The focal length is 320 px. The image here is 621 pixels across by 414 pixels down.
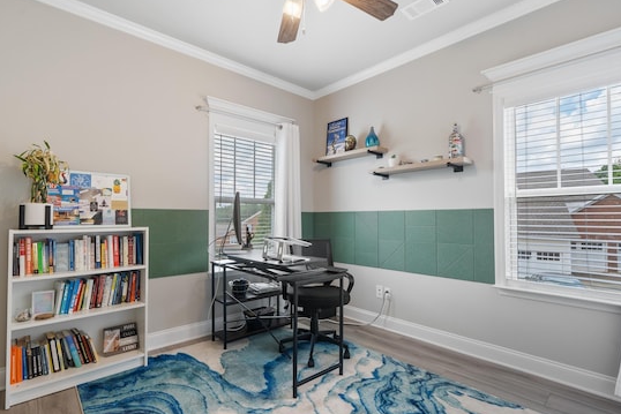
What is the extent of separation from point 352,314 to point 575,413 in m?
1.95

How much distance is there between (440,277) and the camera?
2.94 meters

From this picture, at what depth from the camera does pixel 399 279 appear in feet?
10.5

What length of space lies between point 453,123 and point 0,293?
3.69 metres

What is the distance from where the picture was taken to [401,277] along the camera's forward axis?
3.20 meters

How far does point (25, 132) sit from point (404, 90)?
3.20 metres

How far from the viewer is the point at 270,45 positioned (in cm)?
300

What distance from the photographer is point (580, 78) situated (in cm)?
231

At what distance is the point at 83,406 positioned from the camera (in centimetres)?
182

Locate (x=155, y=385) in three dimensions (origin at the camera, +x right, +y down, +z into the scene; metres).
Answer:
(-1.06, 1.22, 2.08)

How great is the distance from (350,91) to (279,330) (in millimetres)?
2748

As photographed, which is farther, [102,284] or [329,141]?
[329,141]

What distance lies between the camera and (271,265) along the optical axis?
2.26 meters

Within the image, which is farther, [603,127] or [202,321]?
[202,321]

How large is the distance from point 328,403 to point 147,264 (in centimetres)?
163

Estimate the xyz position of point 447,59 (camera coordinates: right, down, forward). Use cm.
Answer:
(121, -132, 295)

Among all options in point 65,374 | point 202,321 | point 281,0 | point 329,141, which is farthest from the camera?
point 329,141

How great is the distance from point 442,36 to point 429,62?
23 cm

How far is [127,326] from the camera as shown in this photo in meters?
2.43

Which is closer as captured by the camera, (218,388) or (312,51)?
(218,388)

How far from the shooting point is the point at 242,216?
135 inches

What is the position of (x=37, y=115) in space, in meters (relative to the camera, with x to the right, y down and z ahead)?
(-1.97, -0.65, 2.18)

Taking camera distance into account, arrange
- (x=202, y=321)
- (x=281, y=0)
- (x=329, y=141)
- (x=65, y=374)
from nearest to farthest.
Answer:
1. (x=65, y=374)
2. (x=281, y=0)
3. (x=202, y=321)
4. (x=329, y=141)
